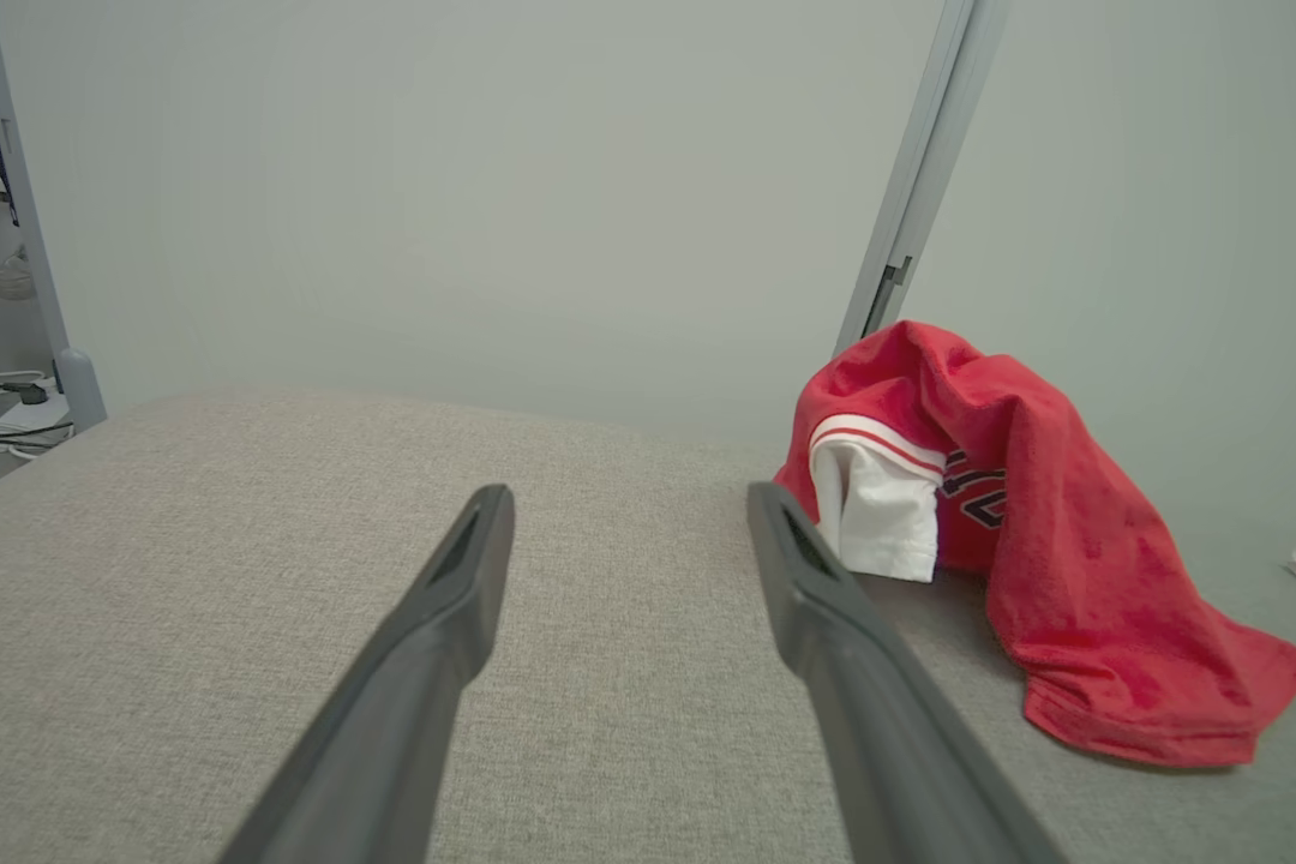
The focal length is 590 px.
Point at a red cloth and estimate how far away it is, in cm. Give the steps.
Pixel: (1164, 682)
Endpoints: (834, 360), (1253, 749)
Size in pixels = √((1253 - 834)² + (749 - 360)²) = 572 px
Physical size ≈ 25.1 cm
Depth = focal length × physical size / size in pixels = 590 × 25.1 / 572 = 25.9 cm
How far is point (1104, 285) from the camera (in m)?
0.72
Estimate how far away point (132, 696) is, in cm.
20.7
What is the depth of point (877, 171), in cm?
65.3
